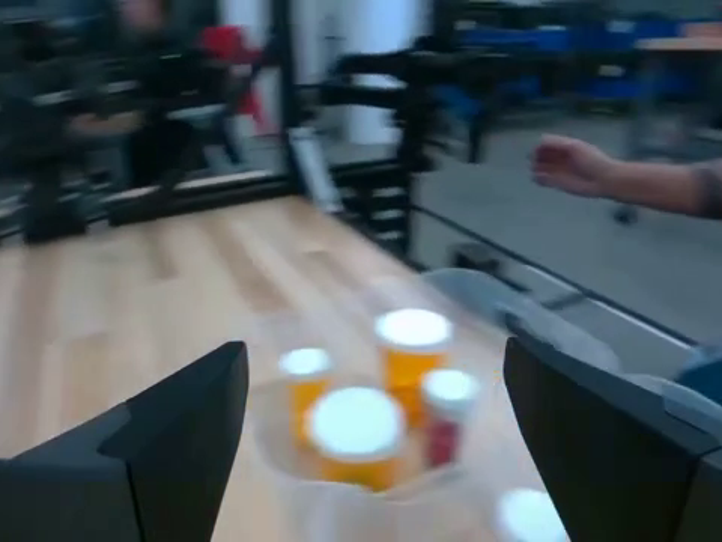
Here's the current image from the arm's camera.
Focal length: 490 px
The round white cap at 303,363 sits 19 centimeters from the gripper's fingertips.
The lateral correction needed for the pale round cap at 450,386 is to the right.
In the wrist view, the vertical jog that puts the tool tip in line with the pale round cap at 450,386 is 10 centimeters down.
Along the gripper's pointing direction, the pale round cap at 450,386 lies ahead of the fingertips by 15 centimeters.
